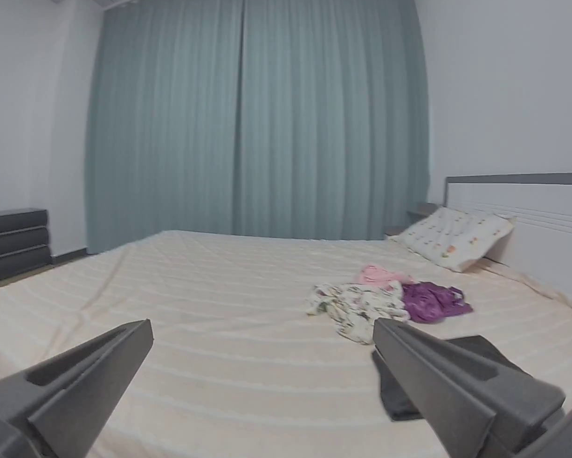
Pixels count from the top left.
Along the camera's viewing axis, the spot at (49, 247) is 5.4 feet out.
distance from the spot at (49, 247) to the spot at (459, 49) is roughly 12.1 feet
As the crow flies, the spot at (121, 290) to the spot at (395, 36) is 8.5 feet.
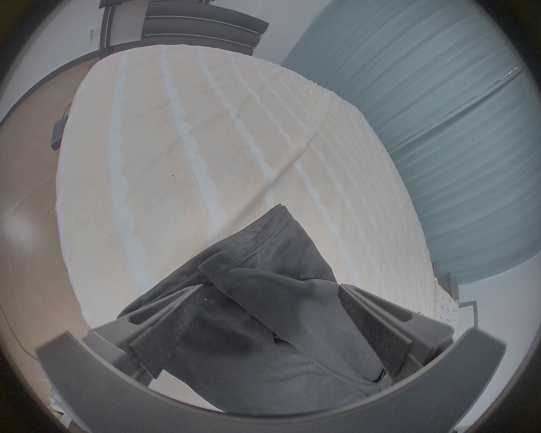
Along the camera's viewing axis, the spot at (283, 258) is 0.4 feet out.
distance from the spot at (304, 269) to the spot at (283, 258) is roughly 0.1 feet
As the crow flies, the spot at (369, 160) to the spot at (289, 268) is 1.7 feet.
